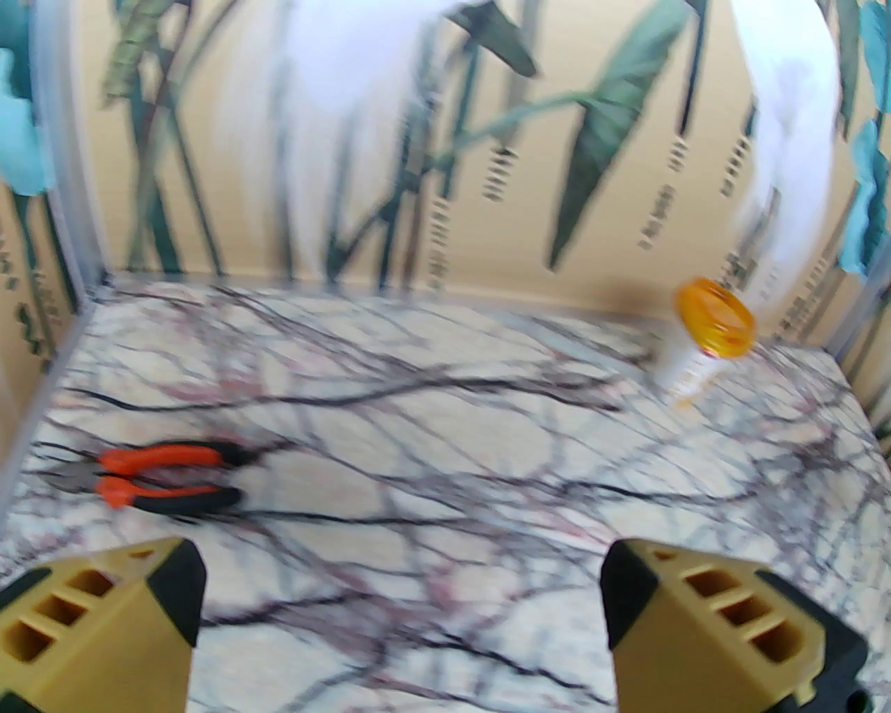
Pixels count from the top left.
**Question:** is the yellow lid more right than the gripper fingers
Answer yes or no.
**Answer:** Yes.

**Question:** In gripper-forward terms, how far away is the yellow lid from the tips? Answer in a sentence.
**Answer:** Along the gripper's pointing direction, the yellow lid lies ahead of the fingertips by 227 millimetres.

